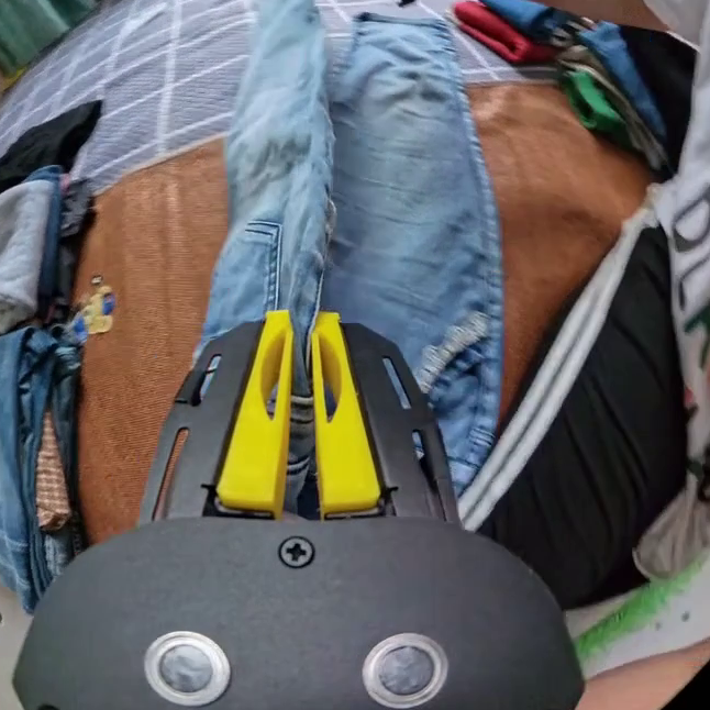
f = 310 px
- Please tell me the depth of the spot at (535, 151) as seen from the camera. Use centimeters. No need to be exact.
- I'd say 57 centimeters.
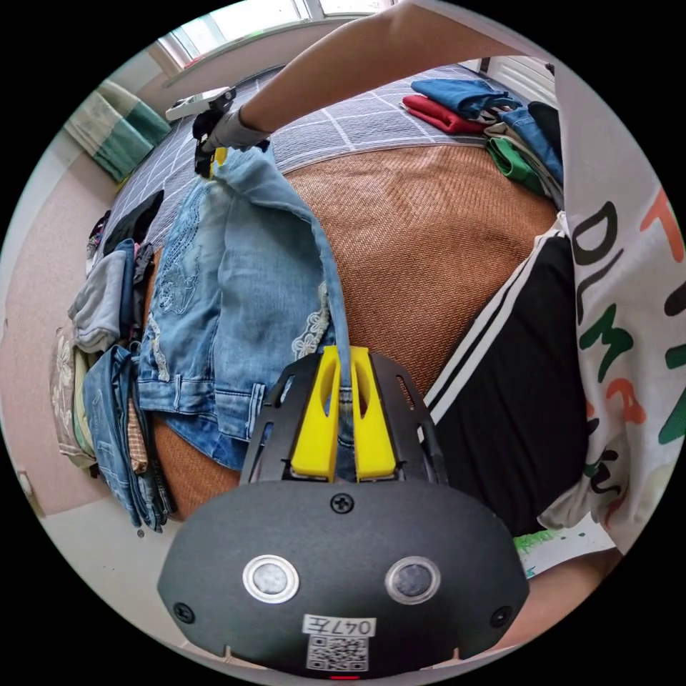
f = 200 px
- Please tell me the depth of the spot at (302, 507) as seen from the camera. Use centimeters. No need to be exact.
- I'd say 5 centimeters.
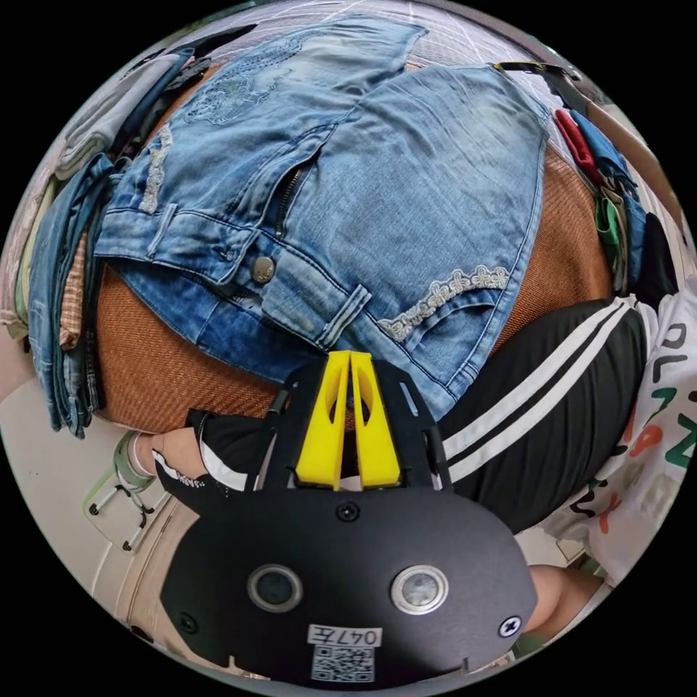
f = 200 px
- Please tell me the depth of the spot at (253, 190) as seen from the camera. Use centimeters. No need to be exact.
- I'd say 20 centimeters.
